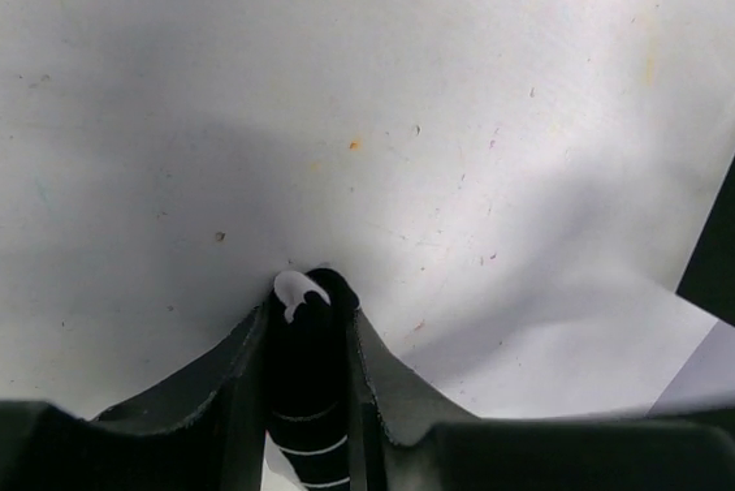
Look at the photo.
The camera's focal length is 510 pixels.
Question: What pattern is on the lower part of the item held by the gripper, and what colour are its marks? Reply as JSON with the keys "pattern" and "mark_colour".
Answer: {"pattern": "thin stripes", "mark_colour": "white"}

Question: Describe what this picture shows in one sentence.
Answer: A dark gripper holds a black-and-white item over a pale, speckled surface, with a dark shape at the right edge.

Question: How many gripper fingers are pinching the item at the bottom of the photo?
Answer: Two gripper fingers are pinching it.

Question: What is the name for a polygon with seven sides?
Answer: A heptagon

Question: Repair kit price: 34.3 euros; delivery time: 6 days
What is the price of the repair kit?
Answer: 34.3 euros

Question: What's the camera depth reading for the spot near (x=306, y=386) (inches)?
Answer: 5.6 in

